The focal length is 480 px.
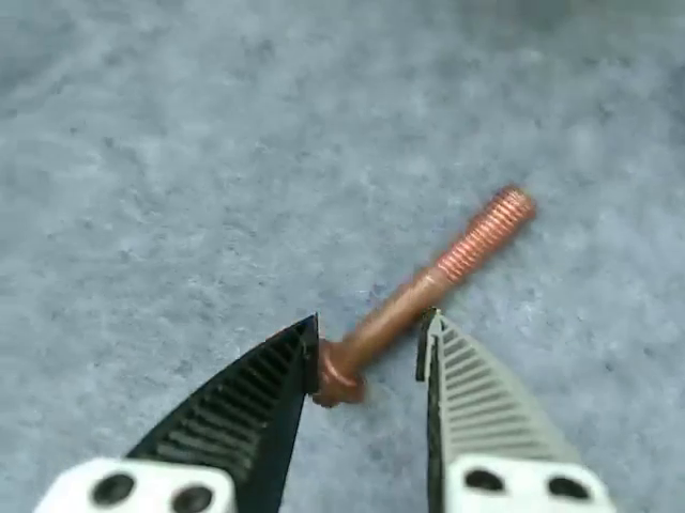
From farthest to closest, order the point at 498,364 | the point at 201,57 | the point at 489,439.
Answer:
the point at 201,57 → the point at 498,364 → the point at 489,439

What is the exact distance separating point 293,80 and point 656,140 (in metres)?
0.086

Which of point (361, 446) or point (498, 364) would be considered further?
point (361, 446)

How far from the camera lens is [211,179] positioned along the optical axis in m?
0.132

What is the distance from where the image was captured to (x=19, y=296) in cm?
15.4

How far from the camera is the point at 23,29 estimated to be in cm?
13.0

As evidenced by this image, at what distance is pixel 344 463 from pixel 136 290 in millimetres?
81

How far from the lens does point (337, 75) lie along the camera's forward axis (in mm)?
119

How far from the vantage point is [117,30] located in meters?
0.125

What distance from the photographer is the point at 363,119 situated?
0.394 feet

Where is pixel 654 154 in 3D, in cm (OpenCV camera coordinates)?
(7.1, -2.3, 11.0)

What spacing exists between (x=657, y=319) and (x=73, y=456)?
0.604 ft

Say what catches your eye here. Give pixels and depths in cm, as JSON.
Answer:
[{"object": "copper-coloured bolt", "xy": [428, 280], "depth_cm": 12.4}]

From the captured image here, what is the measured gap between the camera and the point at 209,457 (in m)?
0.081

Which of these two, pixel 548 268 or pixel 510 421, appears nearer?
pixel 510 421

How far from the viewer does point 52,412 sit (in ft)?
0.537

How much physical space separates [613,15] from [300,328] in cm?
10.2

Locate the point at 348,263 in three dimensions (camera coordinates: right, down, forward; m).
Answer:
(0.001, 0.002, 0.131)
